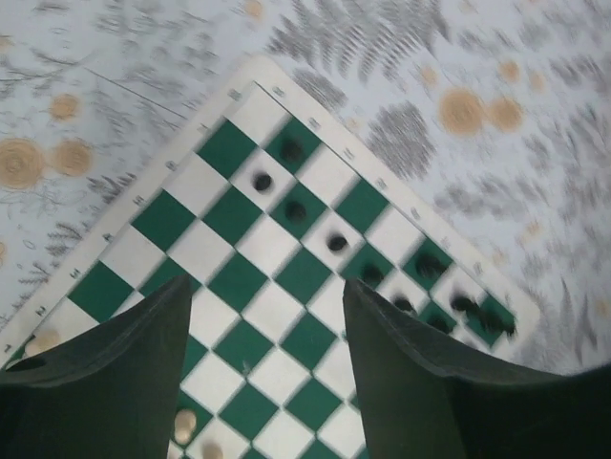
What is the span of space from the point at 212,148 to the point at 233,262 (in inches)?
3.55

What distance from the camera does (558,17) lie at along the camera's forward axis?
37.6cm

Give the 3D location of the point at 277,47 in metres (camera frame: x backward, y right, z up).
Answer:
(-0.328, -0.023, 0.146)

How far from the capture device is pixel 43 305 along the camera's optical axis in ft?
0.958

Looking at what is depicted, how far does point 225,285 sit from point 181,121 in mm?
132

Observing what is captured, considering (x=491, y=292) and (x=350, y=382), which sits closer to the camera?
(x=350, y=382)

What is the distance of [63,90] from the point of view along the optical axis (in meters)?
0.297

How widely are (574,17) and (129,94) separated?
38.8 cm

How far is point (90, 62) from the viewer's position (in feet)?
0.986

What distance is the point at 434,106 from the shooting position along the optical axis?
0.354 metres

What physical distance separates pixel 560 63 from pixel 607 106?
0.192ft

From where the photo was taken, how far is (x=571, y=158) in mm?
378

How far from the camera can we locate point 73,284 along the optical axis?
0.972ft

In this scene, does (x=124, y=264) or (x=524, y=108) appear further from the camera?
(x=524, y=108)

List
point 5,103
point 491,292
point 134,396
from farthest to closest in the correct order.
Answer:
point 491,292 → point 5,103 → point 134,396

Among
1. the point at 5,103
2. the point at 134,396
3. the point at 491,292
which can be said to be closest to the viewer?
the point at 134,396

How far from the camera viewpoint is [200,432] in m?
0.314

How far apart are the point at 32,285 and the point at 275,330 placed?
18.8cm

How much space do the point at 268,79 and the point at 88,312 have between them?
0.228 meters

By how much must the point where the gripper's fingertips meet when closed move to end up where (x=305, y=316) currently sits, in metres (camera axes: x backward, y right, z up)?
(-0.182, 0.013, -0.050)

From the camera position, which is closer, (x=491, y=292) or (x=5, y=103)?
(x=5, y=103)

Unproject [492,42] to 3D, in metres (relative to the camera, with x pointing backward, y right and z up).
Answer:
(-0.364, 0.159, 0.161)

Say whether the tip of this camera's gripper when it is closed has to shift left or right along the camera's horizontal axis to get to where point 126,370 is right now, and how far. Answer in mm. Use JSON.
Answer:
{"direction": "left", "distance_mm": 22}

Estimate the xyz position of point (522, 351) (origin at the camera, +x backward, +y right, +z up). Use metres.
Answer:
(-0.368, 0.188, -0.106)

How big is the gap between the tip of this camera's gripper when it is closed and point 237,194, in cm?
18.3

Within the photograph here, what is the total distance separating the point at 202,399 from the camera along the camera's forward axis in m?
0.315

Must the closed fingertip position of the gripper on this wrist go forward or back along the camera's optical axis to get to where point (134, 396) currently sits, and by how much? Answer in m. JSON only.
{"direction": "back", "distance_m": 0.067}
